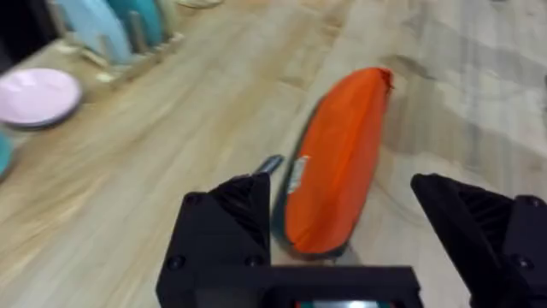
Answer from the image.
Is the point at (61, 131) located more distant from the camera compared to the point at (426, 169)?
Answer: no
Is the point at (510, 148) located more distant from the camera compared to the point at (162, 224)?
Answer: yes
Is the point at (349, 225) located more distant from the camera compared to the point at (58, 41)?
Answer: no
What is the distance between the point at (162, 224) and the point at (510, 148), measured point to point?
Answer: Approximately 0.476 m.
